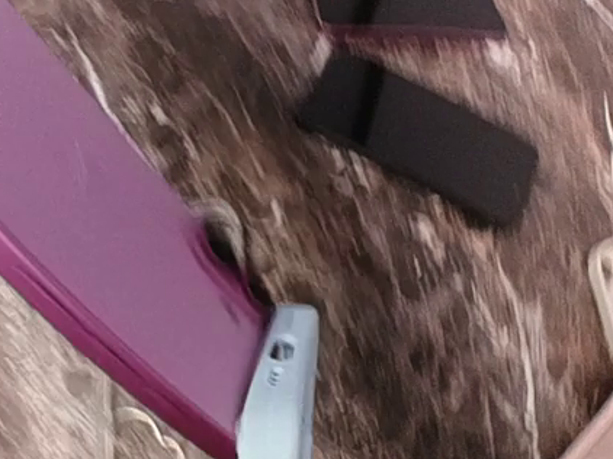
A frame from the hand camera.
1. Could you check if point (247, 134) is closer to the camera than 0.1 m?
no
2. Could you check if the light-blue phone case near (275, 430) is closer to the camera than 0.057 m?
no
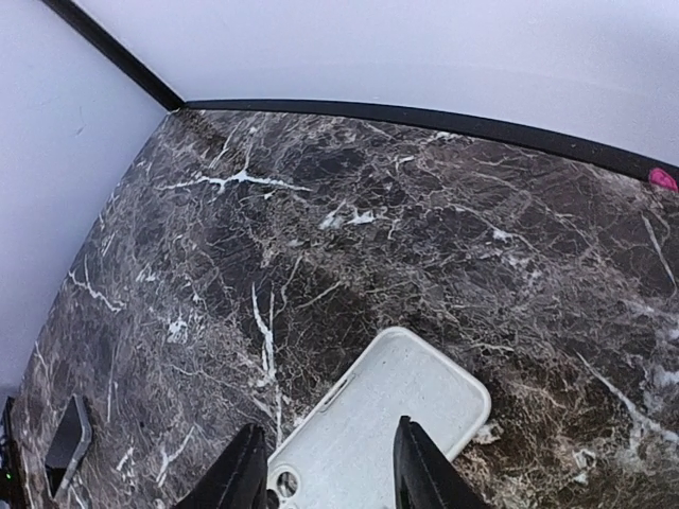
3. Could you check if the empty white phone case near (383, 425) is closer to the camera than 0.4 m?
yes
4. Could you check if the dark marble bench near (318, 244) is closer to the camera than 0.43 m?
yes
